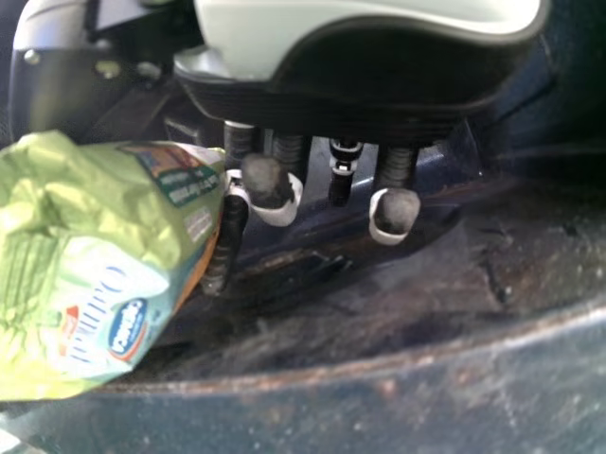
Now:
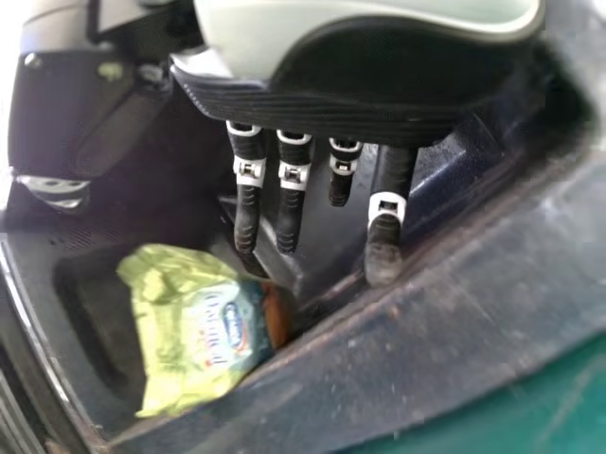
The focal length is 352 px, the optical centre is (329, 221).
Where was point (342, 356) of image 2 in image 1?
[283, 415]
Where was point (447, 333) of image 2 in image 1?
[451, 431]
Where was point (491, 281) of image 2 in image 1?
[543, 384]
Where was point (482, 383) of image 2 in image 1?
out of view
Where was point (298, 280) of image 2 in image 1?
hidden
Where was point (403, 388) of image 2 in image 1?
out of view
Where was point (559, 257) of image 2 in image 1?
out of view
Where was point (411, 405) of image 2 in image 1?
out of view
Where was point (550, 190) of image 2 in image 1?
out of view
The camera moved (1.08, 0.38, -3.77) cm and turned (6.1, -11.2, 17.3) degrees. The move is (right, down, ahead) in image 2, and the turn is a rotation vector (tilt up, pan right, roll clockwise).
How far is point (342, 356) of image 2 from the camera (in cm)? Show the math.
Match in image 1: (283, 415)
Lens distortion: too large to triangulate
Depth by eye ≈ 9.1 cm
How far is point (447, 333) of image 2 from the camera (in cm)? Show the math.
Match in image 1: (451, 431)
Lens distortion: too large to triangulate
Depth by eye ≈ 7.8 cm
